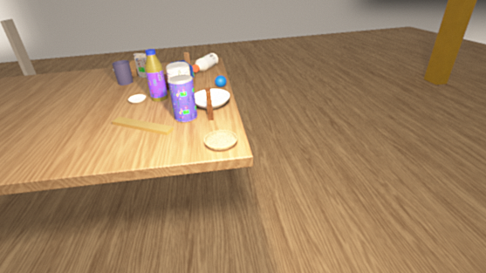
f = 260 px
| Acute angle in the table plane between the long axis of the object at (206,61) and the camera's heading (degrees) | 27 deg |
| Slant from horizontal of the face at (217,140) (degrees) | 0 deg |
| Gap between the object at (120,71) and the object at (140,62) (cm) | 4 cm |
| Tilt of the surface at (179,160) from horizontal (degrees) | 2 deg |
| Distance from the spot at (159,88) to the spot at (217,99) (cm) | 20 cm |
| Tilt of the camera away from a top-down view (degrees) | 58 deg |
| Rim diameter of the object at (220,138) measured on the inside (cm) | 8 cm |
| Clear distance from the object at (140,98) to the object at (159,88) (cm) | 2 cm |
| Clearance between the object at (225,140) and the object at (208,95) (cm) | 8 cm |
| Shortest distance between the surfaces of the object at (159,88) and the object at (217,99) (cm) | 11 cm |
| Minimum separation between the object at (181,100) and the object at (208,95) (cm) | 3 cm |
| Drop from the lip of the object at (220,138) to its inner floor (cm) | 1 cm |
